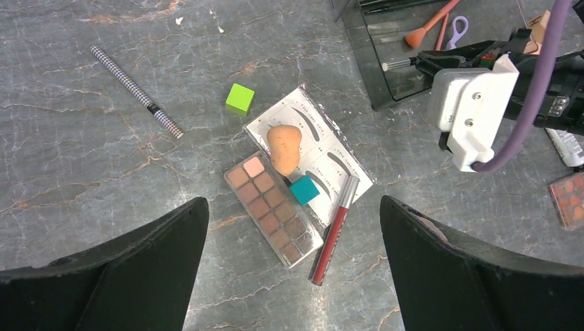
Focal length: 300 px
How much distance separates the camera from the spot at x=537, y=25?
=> I'd say 435 millimeters.
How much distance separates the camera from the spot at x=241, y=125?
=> I'd say 344 millimeters.
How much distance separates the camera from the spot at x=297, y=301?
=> I'd say 337 millimeters.
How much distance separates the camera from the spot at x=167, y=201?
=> I'd say 318 millimeters.
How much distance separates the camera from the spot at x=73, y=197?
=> I'd say 298 millimeters.
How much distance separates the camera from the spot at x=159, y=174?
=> I'd say 319 millimeters.
